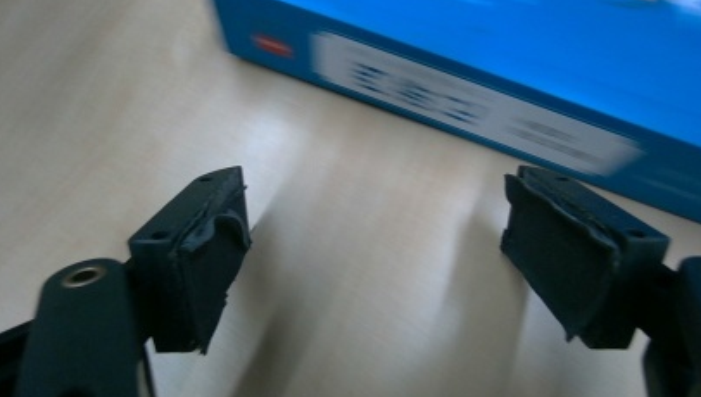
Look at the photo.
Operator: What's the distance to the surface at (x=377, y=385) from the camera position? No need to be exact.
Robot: 9 cm
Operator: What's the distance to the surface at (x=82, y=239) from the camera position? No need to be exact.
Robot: 10 cm
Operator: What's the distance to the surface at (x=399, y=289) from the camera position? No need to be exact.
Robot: 10 cm
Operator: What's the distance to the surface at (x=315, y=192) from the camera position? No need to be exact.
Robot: 11 cm
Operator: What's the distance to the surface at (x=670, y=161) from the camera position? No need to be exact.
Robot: 9 cm
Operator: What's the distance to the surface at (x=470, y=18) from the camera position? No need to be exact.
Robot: 10 cm
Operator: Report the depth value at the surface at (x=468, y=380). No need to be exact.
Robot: 9 cm
